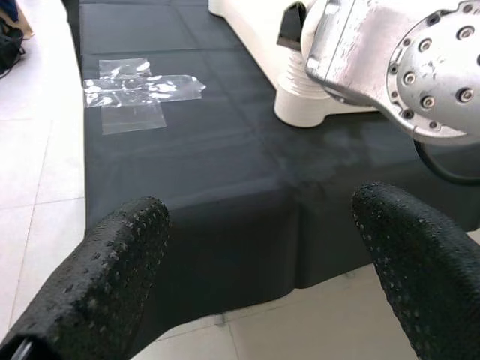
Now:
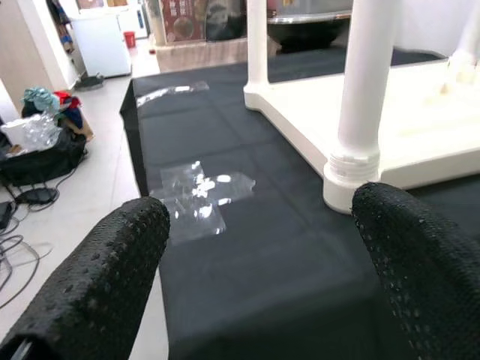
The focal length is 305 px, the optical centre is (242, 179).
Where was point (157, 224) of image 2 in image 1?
on the gripper
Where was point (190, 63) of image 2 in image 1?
out of view
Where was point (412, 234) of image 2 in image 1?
on the gripper
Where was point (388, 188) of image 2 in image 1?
on the gripper
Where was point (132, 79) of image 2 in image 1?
out of view
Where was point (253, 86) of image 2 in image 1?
out of view
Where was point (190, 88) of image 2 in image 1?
out of view
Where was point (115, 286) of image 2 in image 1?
on the gripper
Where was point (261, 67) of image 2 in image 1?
out of view
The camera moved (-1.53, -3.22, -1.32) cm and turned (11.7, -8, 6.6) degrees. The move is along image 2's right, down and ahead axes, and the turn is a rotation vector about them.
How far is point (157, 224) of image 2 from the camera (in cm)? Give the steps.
Match in image 1: it moves with the camera, so can't triangulate
Estimated depth ≈ 9.2 cm
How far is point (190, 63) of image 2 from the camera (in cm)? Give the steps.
Match in image 1: out of view, so can't triangulate
Estimated depth ≈ 131.3 cm
